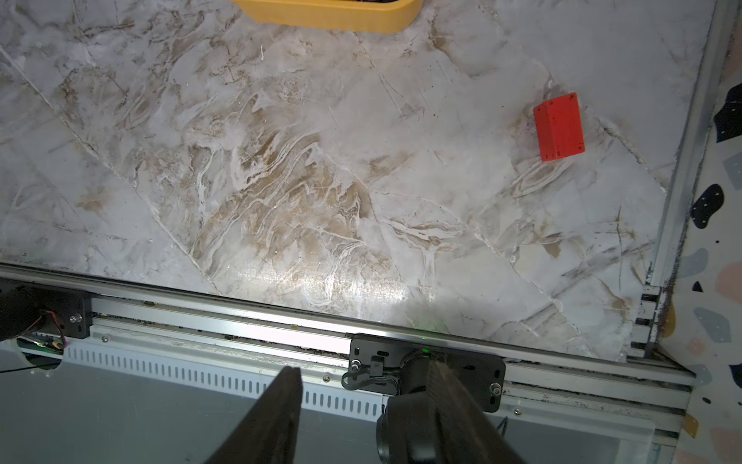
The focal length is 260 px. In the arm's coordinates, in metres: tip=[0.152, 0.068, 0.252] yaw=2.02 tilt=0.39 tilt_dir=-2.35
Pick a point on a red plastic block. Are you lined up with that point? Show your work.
Red plastic block: pixel (557, 113)
Spot straight below the gripper: (392, 253)
Gap right in the image ≈ 0.168 m
Gap up in the image ≈ 0.148 m
Image right, in the arm's axes = (cos(yaw), sin(yaw)) = (cos(2.02), sin(2.02)) = (-0.434, 0.901)
Image up, in the arm's axes = (-sin(yaw), cos(yaw)) = (-0.901, -0.434)
Move = gap right × image right + gap up × image up = 0.168 × (-0.434, 0.901) + 0.148 × (-0.901, -0.434) = (-0.206, 0.087) m
Target = tip + move = (0.152, 0.068) + (-0.206, 0.087) = (-0.054, 0.155) m
Distance to move = √((-0.206)² + 0.087²) = 0.224 m
Lined up (within 0.02 m)? 0.224 ≥ 0.02, so no
